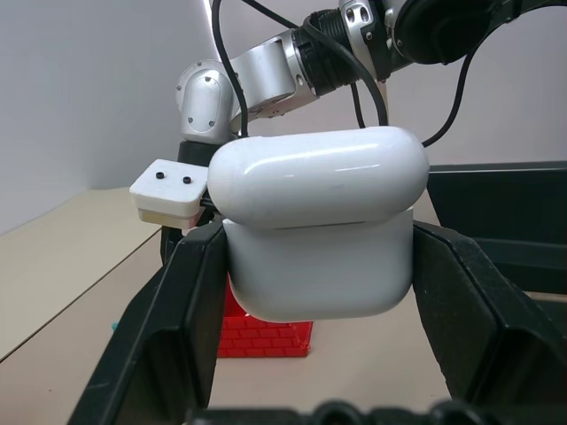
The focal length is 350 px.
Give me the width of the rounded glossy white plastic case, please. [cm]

4.8 cm

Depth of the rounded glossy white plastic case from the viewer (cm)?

8.8 cm

